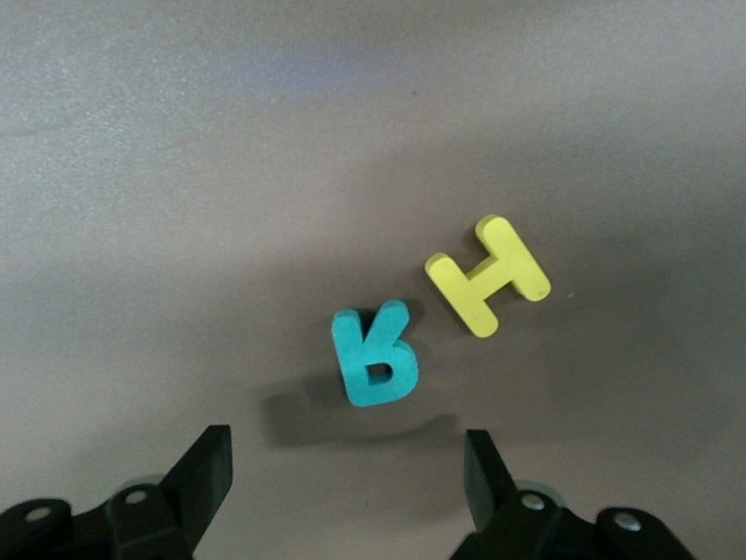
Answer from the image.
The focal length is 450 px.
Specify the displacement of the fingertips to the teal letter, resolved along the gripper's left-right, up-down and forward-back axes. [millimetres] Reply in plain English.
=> 10 millimeters to the right, 40 millimeters up and 12 millimeters back in the hand's frame.
